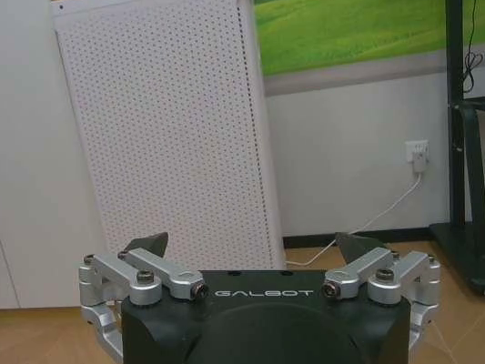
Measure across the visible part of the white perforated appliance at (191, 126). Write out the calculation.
True size ≈ 54.7 cm
Edge pixels: (81, 144), (266, 115)
Size in pixels = √((266 − 81)² + (144 − 115)²) = 187 px
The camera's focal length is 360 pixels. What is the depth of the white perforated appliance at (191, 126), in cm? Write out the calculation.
Depth = focal length × true size ÷ size in pixels = 360 × 54.7 ÷ 187 = 105.3 cm
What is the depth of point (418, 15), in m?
1.311
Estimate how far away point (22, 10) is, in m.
1.027
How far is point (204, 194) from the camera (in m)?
1.032
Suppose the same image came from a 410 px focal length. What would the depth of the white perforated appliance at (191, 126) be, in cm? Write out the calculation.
Depth = focal length × true size ÷ size in pixels = 410 × 54.7 ÷ 187 = 119.9 cm
